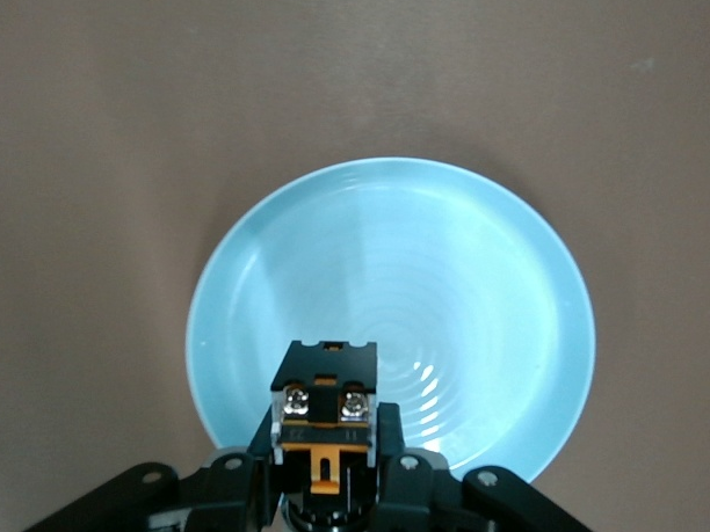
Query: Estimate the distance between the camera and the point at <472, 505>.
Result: Approximately 10.5 centimetres.
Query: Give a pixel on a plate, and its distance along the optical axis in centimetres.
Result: <450, 282>, 21.3 centimetres
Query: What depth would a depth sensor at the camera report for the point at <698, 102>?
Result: 20.0 centimetres.
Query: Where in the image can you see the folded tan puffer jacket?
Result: I can't answer that: there isn't a folded tan puffer jacket in the photo.
